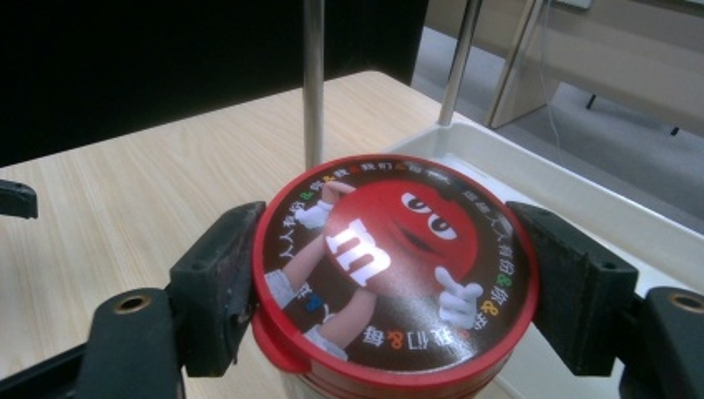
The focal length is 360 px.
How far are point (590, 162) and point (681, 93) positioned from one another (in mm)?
451

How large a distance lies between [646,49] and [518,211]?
5.618 ft

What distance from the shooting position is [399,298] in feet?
0.25

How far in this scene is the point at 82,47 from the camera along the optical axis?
57.8 cm

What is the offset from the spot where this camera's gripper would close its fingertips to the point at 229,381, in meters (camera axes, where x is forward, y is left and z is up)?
(0.123, 0.088, -0.113)

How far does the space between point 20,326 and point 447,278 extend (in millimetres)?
315

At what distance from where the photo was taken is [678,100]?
1.32 metres

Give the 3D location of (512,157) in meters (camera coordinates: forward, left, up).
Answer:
(0.339, -0.151, 0.040)

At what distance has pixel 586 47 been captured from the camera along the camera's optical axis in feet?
4.81

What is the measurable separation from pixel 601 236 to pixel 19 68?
79.3 centimetres

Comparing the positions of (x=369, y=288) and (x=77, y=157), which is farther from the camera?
(x=77, y=157)

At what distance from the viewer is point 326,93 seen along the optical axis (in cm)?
55.7

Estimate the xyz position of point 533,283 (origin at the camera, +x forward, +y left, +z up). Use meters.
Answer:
(0.080, -0.041, -0.019)

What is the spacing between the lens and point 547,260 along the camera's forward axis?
3.20 inches

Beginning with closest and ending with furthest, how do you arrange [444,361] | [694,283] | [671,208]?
[444,361] → [694,283] → [671,208]

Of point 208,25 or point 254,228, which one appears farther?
point 208,25

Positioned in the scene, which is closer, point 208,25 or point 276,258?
point 276,258

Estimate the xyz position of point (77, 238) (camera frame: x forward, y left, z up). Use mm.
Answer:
(313, 240, -34)

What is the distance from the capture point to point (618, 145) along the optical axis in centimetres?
183.6

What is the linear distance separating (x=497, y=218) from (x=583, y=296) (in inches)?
1.06

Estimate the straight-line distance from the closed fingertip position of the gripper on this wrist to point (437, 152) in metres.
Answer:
0.27

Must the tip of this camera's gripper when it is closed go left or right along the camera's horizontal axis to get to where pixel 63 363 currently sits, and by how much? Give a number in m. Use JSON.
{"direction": "left", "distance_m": 0.055}

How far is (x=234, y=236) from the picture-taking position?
77 mm

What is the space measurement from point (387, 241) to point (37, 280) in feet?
1.07

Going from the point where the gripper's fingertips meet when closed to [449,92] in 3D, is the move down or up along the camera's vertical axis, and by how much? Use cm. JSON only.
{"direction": "up", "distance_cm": 10.3}

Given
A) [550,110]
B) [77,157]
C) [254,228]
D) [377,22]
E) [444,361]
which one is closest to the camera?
[444,361]

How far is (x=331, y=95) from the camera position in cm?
55.2
